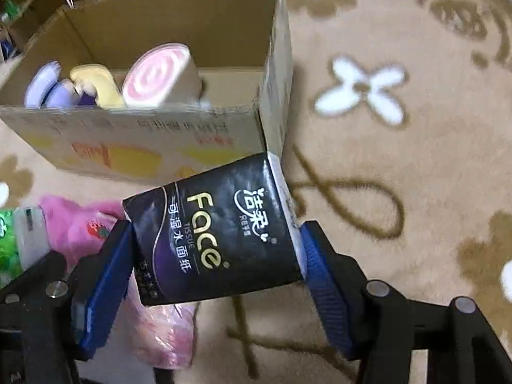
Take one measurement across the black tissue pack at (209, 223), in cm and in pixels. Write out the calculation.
Actual span ≈ 4.4 cm
Edge pixels: (198, 174), (227, 295)
Span in pixels = √((227 - 198)² + (295 - 174)²) = 124 px
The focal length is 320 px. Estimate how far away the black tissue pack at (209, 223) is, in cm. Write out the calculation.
Depth = focal length · actual span / span in pixels = 320 · 4.4 / 124 = 11.4 cm
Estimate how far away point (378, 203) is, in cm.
21.7
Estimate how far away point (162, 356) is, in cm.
18.4
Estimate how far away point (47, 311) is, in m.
0.063
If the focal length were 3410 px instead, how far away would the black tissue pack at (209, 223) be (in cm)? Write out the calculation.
Depth = focal length · actual span / span in pixels = 3410 · 4.4 / 124 = 121.0 cm
